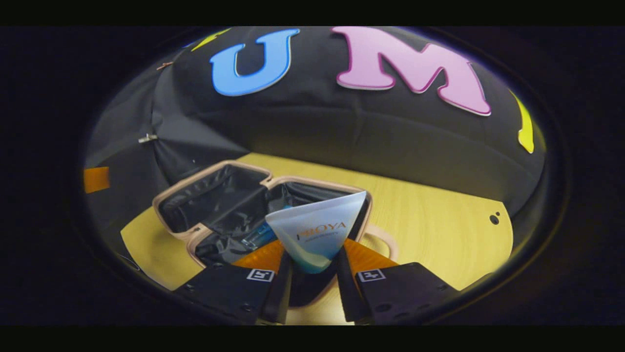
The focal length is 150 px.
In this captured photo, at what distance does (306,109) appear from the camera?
340 mm

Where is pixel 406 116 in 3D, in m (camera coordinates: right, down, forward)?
(0.218, -0.188, 0.244)

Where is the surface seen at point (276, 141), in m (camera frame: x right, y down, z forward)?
(-0.127, -0.183, 0.477)

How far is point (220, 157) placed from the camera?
0.609 m

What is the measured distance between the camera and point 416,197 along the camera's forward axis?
0.333 meters

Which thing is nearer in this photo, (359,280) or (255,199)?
(359,280)

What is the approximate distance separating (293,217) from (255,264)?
5.0 cm

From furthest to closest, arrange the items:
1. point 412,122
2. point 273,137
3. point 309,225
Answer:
point 273,137 > point 412,122 > point 309,225

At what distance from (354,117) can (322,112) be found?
83 millimetres

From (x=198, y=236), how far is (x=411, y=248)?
393 mm

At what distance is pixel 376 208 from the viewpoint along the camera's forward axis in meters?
0.321

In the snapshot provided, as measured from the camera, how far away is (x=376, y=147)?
0.351 metres

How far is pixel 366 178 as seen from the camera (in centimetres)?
42.0

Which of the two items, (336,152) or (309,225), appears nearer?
(309,225)

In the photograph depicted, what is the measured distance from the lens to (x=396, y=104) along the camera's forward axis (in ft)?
0.772

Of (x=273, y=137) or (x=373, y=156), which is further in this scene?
(x=273, y=137)

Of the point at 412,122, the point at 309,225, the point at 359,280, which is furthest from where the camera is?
the point at 412,122

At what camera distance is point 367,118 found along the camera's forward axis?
0.298 m

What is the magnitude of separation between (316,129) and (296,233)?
365 millimetres

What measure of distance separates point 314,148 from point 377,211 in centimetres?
27.8

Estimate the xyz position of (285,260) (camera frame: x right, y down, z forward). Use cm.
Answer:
(-2.0, 6.1, 9.5)

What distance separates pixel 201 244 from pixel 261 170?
24.3cm

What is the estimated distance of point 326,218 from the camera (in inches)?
3.49
